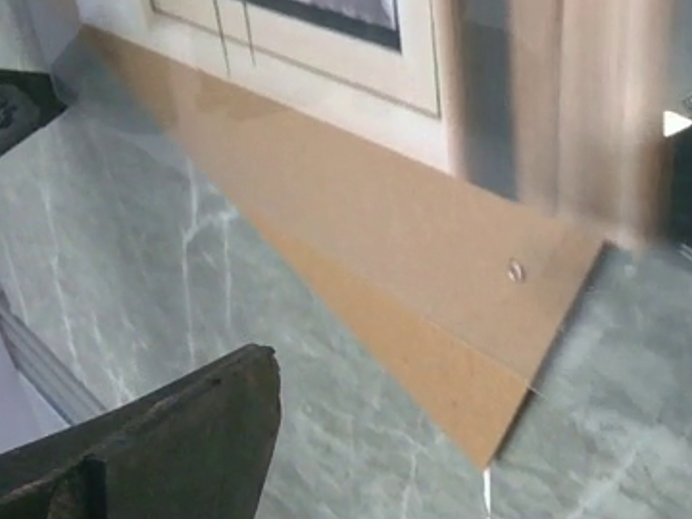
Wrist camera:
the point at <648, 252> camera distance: 147 millimetres
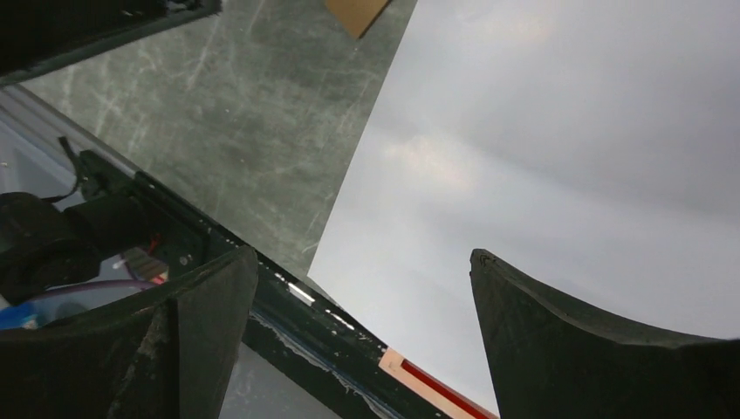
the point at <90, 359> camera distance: 63 millimetres
